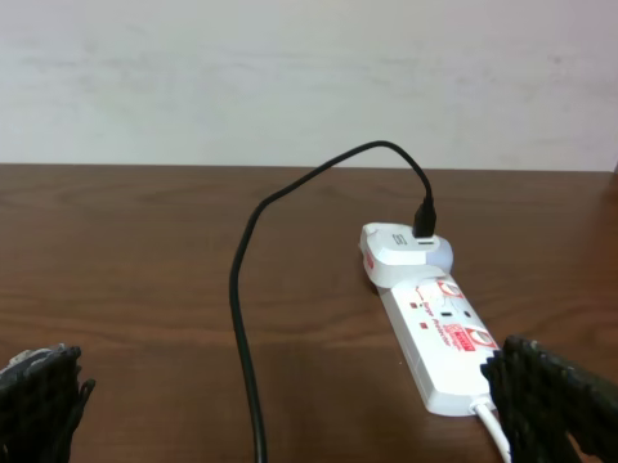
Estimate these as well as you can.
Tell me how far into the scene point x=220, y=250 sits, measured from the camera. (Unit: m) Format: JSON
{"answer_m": 0.424}
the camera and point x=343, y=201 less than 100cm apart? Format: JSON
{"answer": true}
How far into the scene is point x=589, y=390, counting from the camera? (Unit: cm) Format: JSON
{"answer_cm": 7.1}
